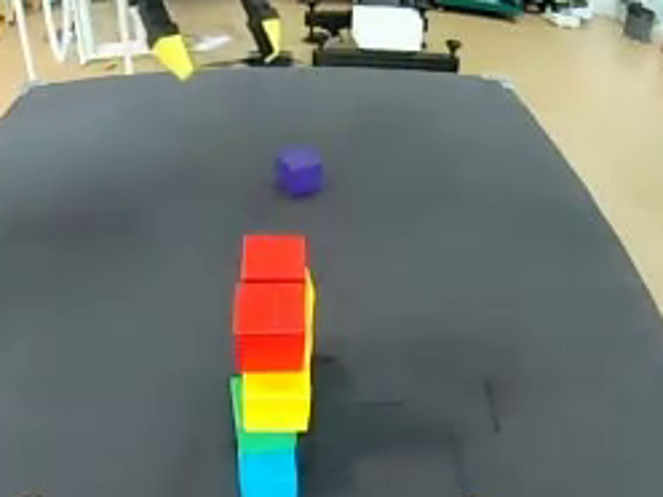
Operator: In the wrist camera image, which vertical direction is the purple cube at <295, 164> from the red cube at <271, 311>? Reply with down or up.
Robot: Up.
Operator: Is the red cube at <271, 311> more than 1.3cm in width? (Y/N)
Robot: Y.
Operator: does moving the red cube at <271, 311> to the purple cube at <295, 164> mean bringing it closer to the camera or farther from the camera?
Robot: Farther.
